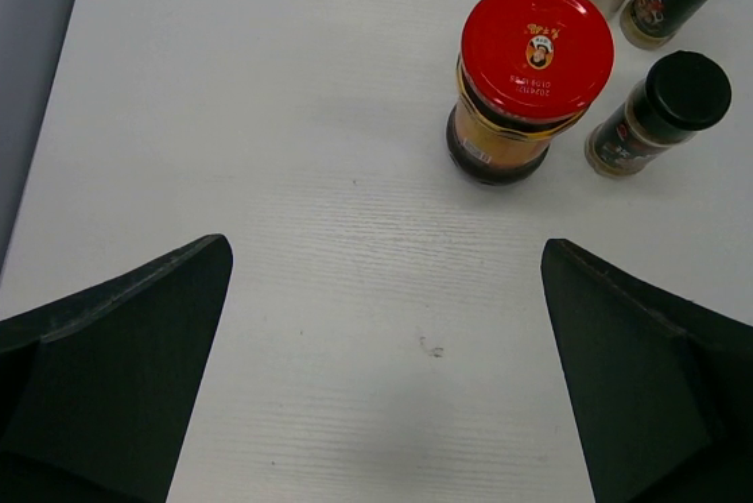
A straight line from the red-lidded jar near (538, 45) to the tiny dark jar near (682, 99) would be 3 inches long.
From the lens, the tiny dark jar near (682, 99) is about 10 inches away.
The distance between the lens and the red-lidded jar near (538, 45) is 9 inches.
